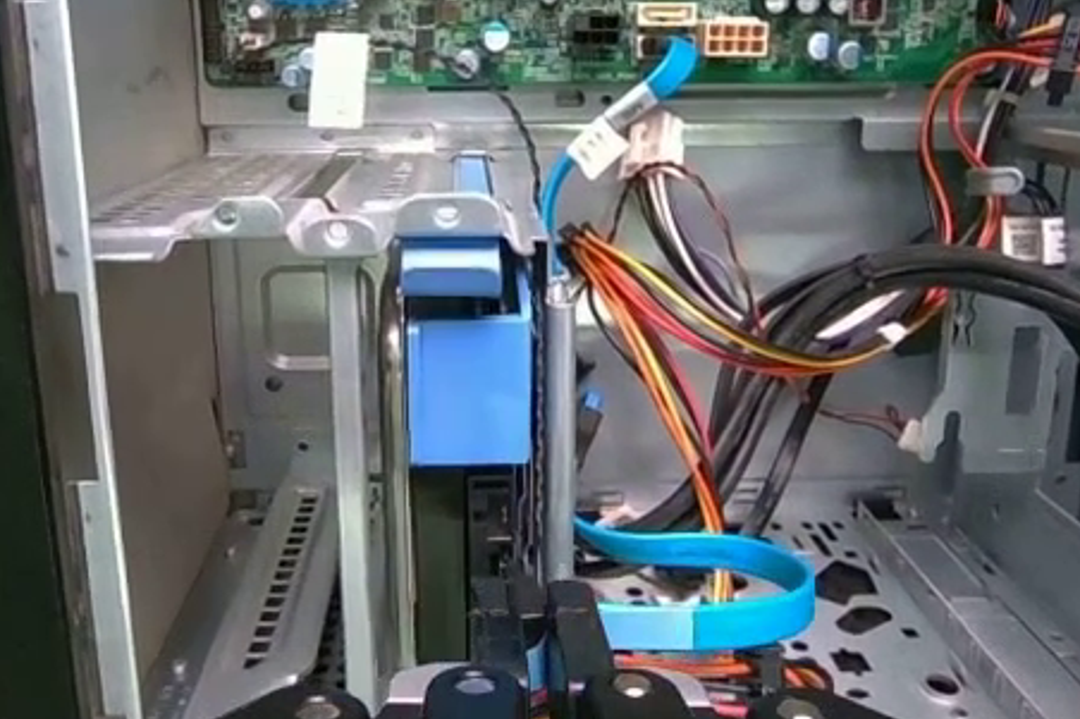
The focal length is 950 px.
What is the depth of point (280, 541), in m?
0.286
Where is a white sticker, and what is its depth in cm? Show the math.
Location: (340, 53)
Edge pixels: (335, 126), (341, 33)
Apparent span = √((341 - 335)² + (126 - 33)²) = 93 px
True span ≈ 2.4 cm
Distance from the camera = focal length × true span / apparent span = 950 × 2.4 / 93 = 24.5 cm
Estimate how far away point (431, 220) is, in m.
0.155
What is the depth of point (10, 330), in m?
0.143
